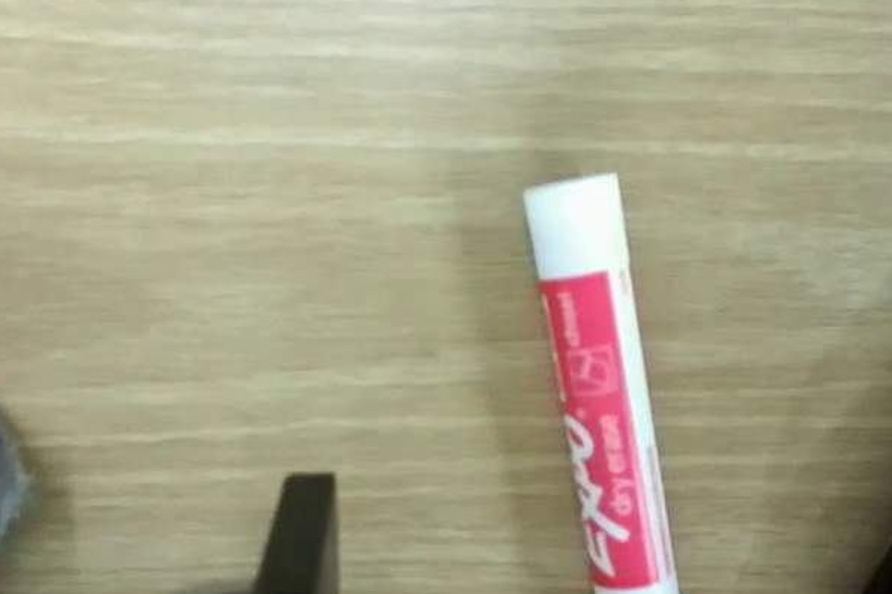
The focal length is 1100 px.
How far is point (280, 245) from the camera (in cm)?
22.4
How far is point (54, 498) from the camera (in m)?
0.24
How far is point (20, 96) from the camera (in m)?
0.22
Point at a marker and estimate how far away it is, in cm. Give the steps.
Location: (577, 231)
Edge pixels: (572, 473), (656, 459)
Size in pixels = √((656 - 572)² + (473 - 459)²) = 85 px
Physical size ≈ 1.7 cm
Depth = focal length · physical size / size in pixels = 1100 · 1.7 / 85 = 22.0 cm
